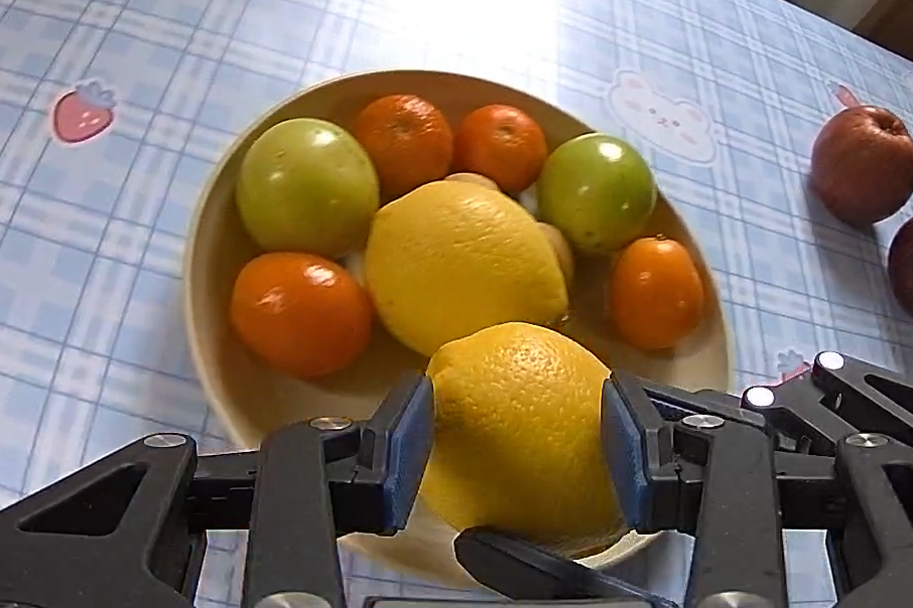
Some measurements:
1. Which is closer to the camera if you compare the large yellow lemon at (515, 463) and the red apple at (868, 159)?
large yellow lemon
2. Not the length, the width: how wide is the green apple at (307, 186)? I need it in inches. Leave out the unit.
1.7
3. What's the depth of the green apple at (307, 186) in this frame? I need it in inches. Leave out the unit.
8.3
